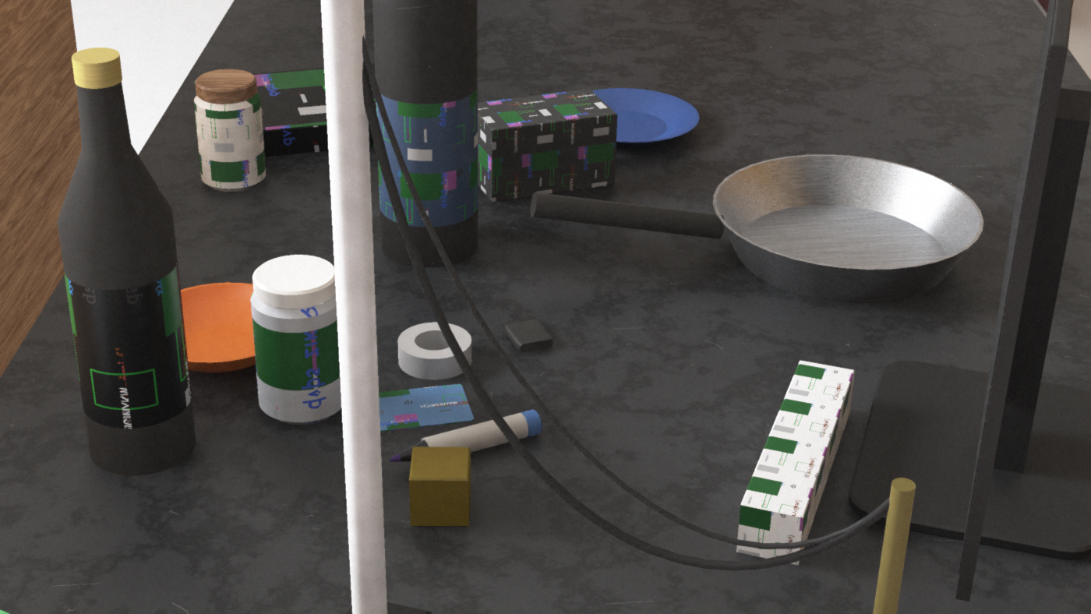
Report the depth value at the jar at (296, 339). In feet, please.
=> about 3.9 feet
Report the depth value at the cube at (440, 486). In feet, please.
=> about 3.6 feet
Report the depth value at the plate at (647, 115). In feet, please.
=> about 5.8 feet
